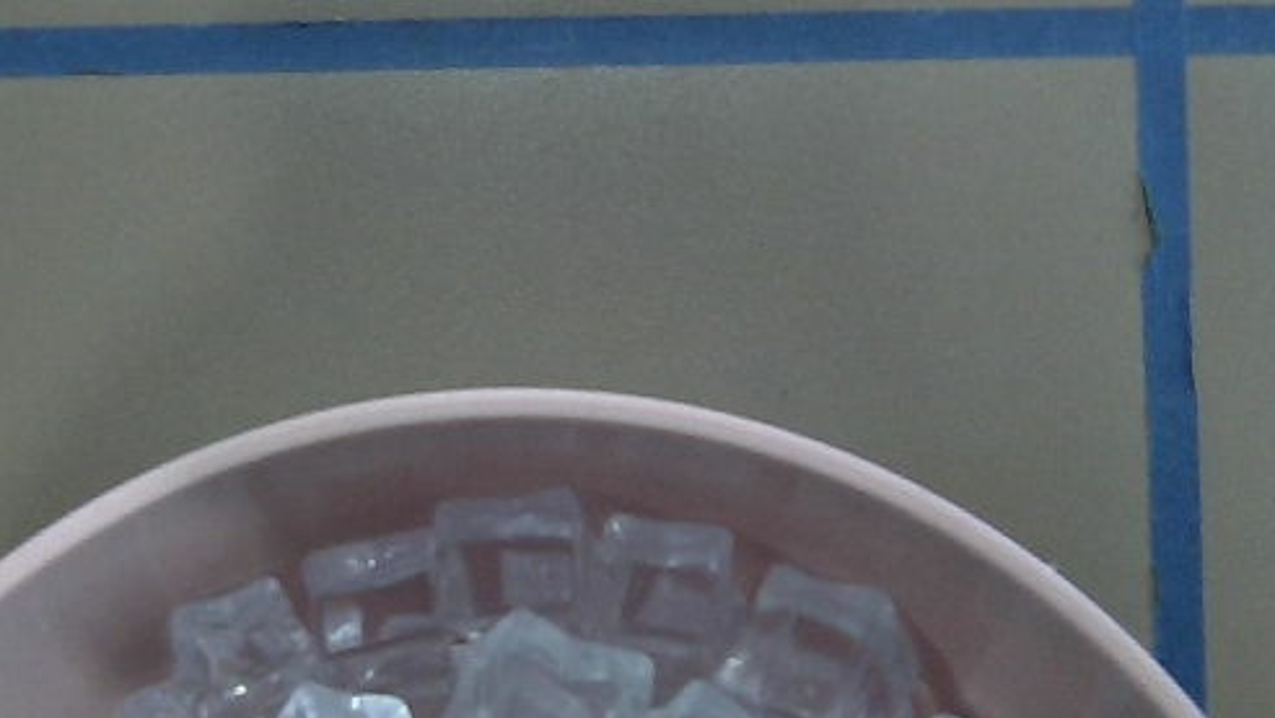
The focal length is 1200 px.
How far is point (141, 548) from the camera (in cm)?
15.4
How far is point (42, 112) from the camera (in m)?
0.239
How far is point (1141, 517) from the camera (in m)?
0.235
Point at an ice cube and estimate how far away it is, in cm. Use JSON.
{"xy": [506, 553], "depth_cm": 18.6}
